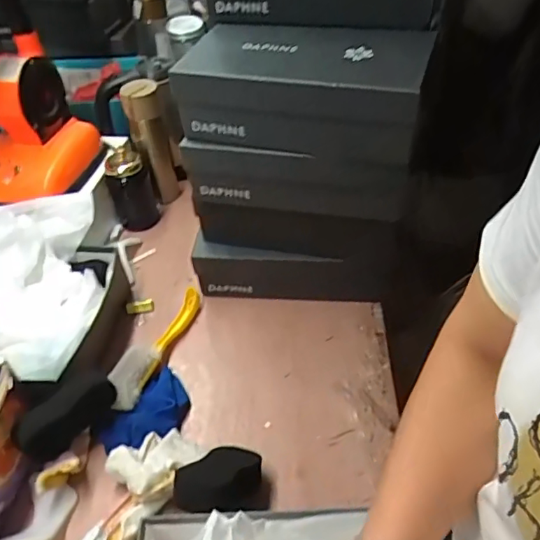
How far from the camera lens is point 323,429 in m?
0.708

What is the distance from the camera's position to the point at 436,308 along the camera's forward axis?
126.9 centimetres

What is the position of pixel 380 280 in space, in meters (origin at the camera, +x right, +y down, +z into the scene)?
(0.244, 0.024, 1.192)

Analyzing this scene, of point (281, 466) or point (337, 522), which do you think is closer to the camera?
point (337, 522)

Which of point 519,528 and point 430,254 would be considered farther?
point 430,254

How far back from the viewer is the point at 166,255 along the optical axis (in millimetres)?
976

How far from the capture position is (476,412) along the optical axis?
1.302 feet

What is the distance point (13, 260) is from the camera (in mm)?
777

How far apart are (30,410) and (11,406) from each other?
28 millimetres

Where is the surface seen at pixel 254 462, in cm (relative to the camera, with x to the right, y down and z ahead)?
(-1.8, 22.4, 62.7)

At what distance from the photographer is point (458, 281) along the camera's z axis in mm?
1274

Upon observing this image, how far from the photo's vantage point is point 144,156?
3.228ft

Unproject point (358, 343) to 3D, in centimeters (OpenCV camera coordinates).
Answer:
(13.1, 10.9, 79.7)

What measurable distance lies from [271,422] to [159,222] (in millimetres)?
483

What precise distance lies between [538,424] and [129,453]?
0.510 meters

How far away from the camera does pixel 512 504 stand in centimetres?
30.7

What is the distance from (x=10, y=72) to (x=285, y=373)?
0.637m

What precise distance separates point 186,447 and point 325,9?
1.875ft

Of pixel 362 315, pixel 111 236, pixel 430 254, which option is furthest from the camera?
pixel 430 254

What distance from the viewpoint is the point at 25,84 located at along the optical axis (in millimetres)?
873

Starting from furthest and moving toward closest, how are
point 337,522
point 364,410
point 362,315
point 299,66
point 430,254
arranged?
1. point 430,254
2. point 362,315
3. point 364,410
4. point 299,66
5. point 337,522

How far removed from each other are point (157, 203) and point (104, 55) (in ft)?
1.364

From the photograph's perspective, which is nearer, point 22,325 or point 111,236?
point 22,325
